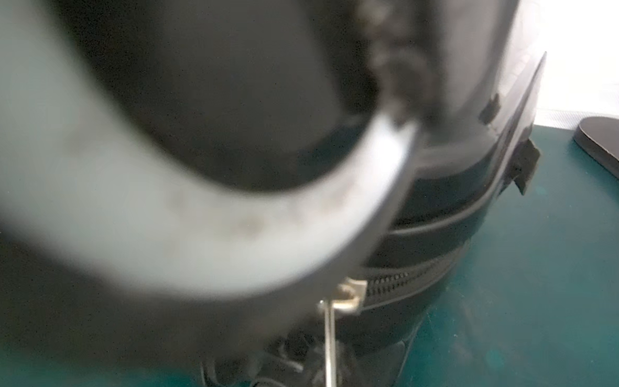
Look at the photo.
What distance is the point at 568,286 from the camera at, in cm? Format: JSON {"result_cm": 28.9}
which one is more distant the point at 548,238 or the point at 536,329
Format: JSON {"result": "point at 548,238"}
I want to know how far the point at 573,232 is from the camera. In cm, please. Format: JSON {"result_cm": 33.9}
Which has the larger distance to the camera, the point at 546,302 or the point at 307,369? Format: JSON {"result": "point at 546,302"}
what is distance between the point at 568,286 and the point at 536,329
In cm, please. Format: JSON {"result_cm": 6.1}
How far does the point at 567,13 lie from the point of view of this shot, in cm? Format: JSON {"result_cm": 44.5}
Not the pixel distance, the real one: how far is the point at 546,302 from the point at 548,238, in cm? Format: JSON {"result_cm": 8.1}
